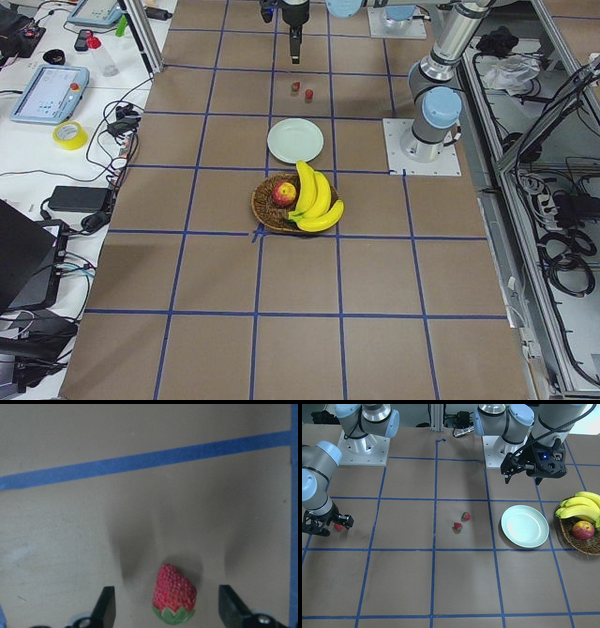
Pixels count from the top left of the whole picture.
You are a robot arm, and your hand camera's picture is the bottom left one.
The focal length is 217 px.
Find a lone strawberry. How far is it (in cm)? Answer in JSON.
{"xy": [175, 592], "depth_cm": 14.6}
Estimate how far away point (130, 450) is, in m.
0.145
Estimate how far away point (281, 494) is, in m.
0.163
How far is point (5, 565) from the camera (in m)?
0.156
